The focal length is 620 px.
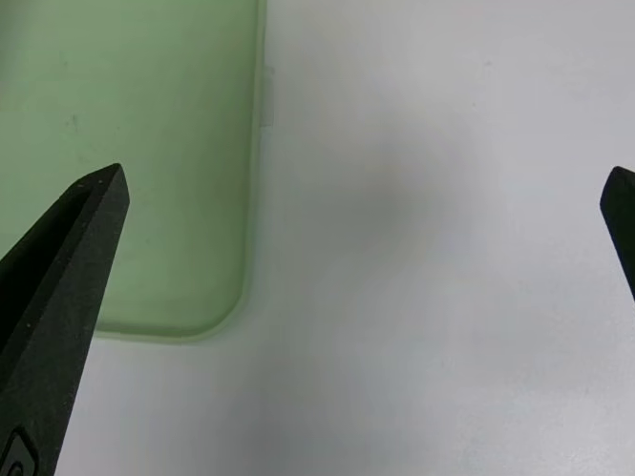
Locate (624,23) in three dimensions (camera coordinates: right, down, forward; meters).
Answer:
(0.144, -0.101, 0.288)

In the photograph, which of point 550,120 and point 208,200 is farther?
point 208,200

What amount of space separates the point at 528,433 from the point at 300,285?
0.404 ft

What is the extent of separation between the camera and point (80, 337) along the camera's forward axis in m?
0.10

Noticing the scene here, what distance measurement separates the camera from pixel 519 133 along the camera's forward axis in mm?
292

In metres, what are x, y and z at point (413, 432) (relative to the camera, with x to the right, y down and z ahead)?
(0.044, 0.090, 0.289)

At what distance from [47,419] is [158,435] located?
24.4 centimetres

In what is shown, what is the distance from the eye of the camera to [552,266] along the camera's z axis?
11.19 inches

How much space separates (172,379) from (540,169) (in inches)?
8.10

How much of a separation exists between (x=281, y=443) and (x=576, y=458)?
0.436 ft

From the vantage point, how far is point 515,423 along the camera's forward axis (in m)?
0.28

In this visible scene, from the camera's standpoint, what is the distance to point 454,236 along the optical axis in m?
0.29

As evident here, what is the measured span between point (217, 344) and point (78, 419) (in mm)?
84

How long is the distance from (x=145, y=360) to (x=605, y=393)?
218 mm

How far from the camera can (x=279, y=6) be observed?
12.57 inches

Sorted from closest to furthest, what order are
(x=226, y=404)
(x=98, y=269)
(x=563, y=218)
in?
1. (x=98, y=269)
2. (x=563, y=218)
3. (x=226, y=404)

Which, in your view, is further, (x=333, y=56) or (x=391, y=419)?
(x=333, y=56)

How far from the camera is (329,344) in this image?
0.30 metres

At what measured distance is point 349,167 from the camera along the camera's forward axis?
1.001 feet

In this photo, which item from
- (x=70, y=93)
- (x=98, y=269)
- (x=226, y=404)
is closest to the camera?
(x=98, y=269)

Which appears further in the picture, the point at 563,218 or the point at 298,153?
the point at 298,153

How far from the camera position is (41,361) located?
80 millimetres

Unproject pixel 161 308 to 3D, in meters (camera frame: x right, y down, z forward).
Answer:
(-0.079, 0.036, 0.314)
